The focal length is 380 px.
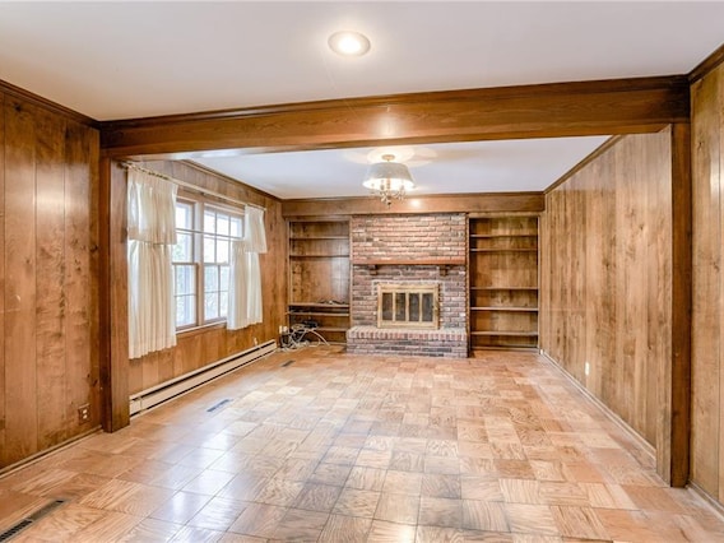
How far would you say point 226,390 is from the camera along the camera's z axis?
4.23 metres

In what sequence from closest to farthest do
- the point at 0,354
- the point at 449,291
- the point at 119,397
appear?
1. the point at 0,354
2. the point at 119,397
3. the point at 449,291

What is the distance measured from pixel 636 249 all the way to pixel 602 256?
2.25 ft

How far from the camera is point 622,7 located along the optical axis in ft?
5.35

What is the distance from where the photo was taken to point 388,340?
5925mm

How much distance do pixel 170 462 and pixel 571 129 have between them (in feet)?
11.4

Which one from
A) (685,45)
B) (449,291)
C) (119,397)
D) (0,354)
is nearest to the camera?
(685,45)

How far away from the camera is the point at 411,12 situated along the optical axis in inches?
66.9

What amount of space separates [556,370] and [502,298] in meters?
1.64

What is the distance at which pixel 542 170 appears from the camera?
4360 mm

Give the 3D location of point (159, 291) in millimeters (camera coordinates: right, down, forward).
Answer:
(-1951, 191, 3761)

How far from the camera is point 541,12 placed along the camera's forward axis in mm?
1669

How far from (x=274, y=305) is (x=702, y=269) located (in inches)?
212

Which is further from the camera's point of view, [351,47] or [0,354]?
[0,354]

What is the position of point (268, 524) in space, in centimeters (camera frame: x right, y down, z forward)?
(-48, 131, 199)

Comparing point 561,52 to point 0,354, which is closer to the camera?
point 561,52

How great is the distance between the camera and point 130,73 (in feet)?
7.64

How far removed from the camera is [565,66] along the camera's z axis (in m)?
2.14

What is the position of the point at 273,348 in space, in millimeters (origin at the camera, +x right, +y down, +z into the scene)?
(-1407, 1233, 6135)

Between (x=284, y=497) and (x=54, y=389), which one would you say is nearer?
(x=284, y=497)

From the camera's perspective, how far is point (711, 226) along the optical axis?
2.04m

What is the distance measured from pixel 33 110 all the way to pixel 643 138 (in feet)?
14.0

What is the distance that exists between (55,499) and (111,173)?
231 centimetres
